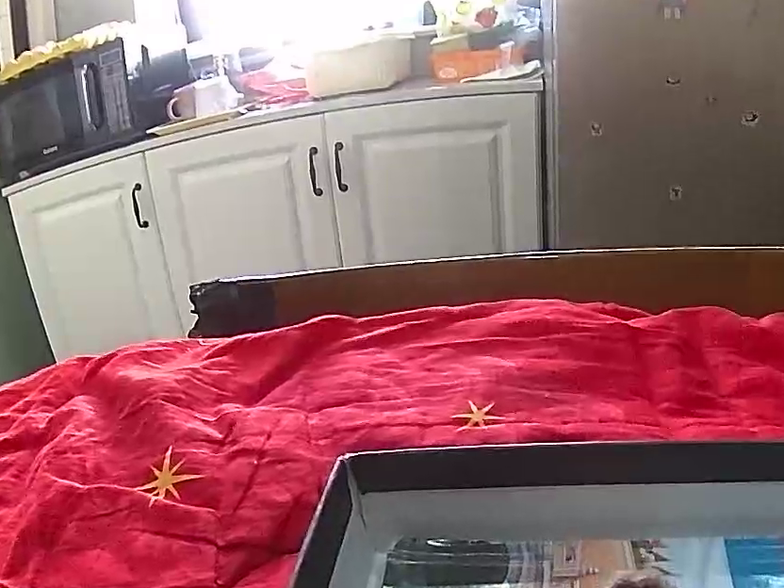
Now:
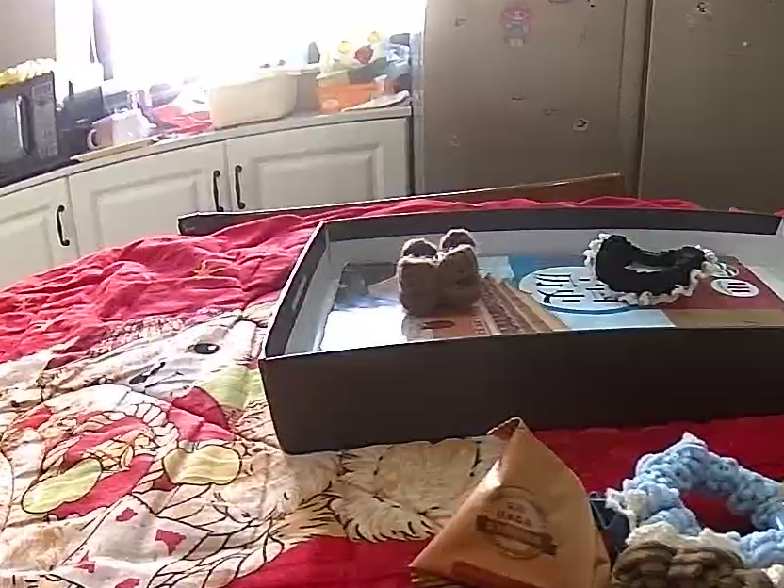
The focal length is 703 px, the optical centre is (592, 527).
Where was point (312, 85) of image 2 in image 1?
[426, 50]
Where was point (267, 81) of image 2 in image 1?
[373, 46]
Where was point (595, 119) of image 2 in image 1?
[767, 112]
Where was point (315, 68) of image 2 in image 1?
[430, 30]
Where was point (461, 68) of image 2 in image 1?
[603, 41]
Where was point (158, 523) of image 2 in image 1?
out of view
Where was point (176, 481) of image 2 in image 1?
out of view
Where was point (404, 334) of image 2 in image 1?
out of view
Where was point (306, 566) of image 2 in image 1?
out of view
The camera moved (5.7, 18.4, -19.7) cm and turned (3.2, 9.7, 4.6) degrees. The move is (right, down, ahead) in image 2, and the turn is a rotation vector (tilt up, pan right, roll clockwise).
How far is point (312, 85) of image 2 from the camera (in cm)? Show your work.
In image 1: (426, 50)
Lens distortion: too large to triangulate
Depth by eye ≈ 147.8 cm
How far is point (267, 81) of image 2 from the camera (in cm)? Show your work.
In image 1: (373, 46)
Lens distortion: too large to triangulate
Depth by eye ≈ 134.0 cm
